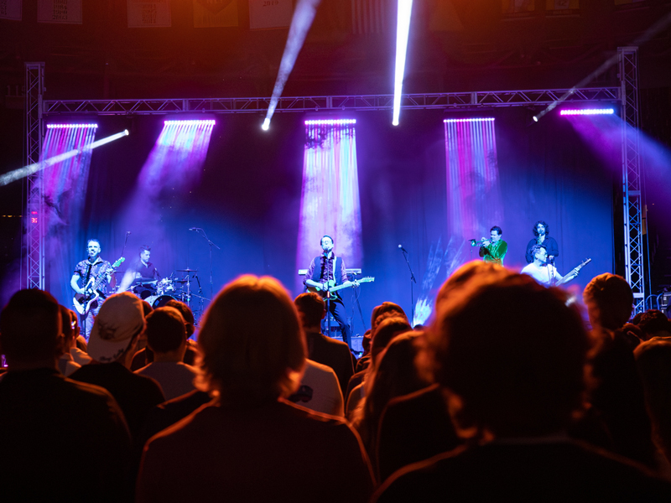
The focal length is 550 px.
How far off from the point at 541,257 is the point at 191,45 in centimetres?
854

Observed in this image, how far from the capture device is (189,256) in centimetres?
1130

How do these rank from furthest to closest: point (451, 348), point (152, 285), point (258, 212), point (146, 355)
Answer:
1. point (258, 212)
2. point (152, 285)
3. point (146, 355)
4. point (451, 348)

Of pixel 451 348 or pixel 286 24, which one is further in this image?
pixel 286 24

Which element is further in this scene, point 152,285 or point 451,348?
point 152,285

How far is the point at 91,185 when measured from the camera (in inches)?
440

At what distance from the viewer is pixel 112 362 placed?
2.19 meters

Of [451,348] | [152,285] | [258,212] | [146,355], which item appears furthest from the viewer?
[258,212]

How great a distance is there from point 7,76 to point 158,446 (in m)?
13.0

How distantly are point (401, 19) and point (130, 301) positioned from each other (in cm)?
907

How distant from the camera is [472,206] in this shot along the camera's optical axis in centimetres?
1109

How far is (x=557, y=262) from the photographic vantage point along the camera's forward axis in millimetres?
11062

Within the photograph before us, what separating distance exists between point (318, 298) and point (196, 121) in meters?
8.47

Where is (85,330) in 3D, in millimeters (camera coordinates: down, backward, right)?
(1319, -9234, -4153)

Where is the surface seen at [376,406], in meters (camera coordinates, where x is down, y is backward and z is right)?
(0.58, -2.09, 0.15)

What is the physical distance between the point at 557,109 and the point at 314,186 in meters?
4.96

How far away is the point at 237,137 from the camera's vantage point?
37.3 feet

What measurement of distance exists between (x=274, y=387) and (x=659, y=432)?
204 cm

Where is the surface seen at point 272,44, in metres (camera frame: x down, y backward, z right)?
(-4.49, -12.05, -1.37)

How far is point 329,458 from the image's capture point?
48.1 inches

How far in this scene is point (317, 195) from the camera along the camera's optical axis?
444 inches

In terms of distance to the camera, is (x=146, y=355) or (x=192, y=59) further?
(x=192, y=59)

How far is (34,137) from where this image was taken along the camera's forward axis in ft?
36.5
